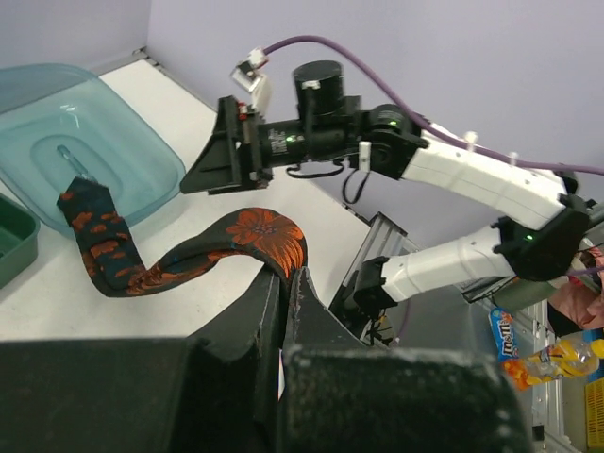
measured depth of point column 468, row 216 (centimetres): 84
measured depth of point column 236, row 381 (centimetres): 5
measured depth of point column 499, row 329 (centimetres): 87
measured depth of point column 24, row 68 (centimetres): 66
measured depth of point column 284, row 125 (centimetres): 46
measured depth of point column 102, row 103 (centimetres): 73
